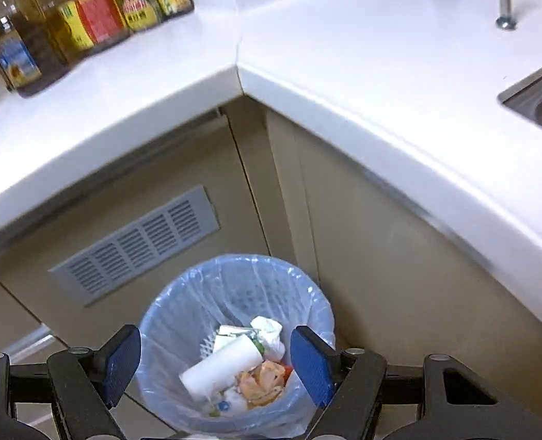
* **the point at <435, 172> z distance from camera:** 222 millimeters
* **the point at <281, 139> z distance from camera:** 464 millimeters
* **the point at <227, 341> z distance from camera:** 537 millimeters
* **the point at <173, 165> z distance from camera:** 444 millimeters
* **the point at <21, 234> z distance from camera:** 374 millimeters
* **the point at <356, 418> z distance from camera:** 66 millimeters
